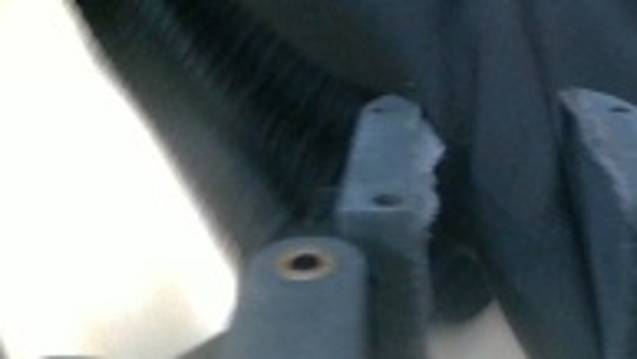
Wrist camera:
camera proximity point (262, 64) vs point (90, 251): point (262, 64)
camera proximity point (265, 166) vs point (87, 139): point (265, 166)
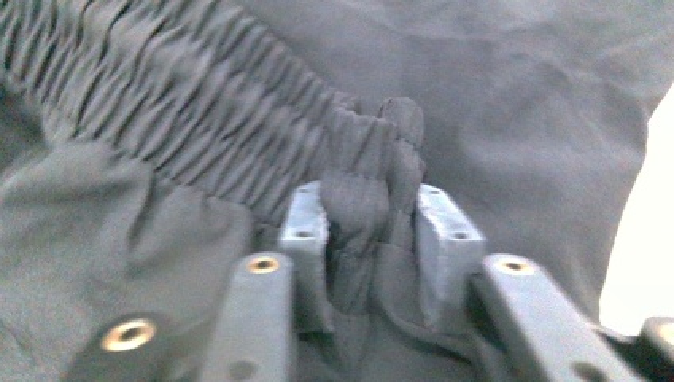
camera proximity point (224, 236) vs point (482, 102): point (224, 236)
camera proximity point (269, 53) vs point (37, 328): point (37, 328)
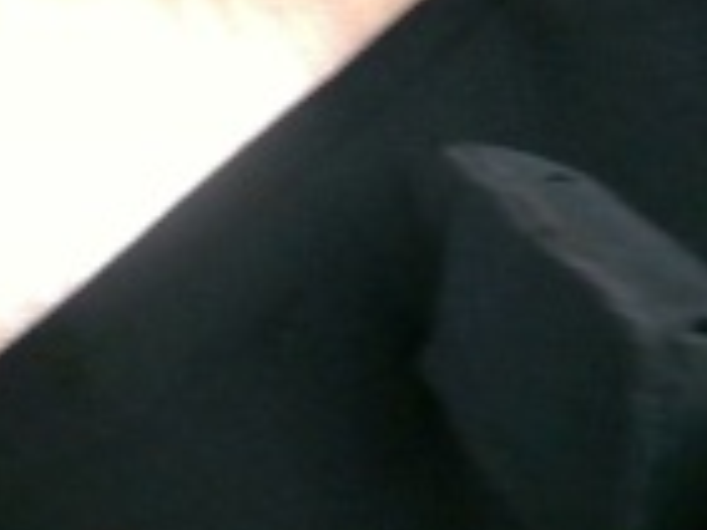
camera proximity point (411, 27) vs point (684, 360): point (684, 360)
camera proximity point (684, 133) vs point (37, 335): point (37, 335)
